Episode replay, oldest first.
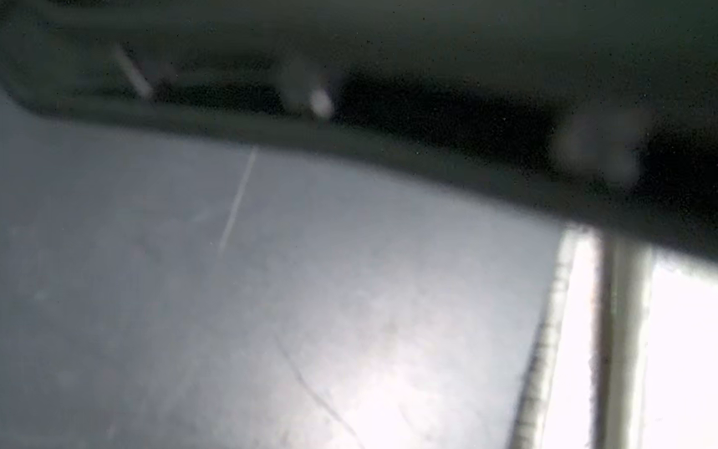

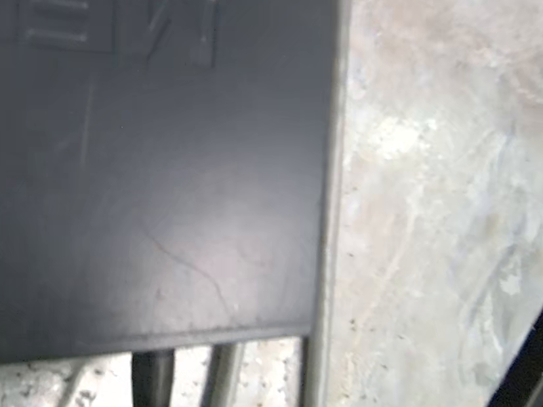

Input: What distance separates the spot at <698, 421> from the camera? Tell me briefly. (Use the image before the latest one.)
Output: Maybe 13.4 cm.
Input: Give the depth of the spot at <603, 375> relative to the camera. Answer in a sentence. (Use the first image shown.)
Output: The depth is 12.3 cm.
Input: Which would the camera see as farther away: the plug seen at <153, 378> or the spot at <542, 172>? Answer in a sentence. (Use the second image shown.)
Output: The spot at <542, 172> is further away.
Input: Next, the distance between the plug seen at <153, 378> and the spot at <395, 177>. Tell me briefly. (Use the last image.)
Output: About 9.4 cm apart.
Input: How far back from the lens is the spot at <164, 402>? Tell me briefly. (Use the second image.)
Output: About 8.7 cm.
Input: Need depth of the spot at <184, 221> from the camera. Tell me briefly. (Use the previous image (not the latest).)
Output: Roughly 7.4 cm.
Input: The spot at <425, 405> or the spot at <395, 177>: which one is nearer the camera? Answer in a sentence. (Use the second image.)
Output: The spot at <395, 177> is nearer the lens.
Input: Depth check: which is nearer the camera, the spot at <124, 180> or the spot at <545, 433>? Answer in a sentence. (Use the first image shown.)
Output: I'd say the spot at <124, 180>.
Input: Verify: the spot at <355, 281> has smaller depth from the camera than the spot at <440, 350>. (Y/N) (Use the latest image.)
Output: Y
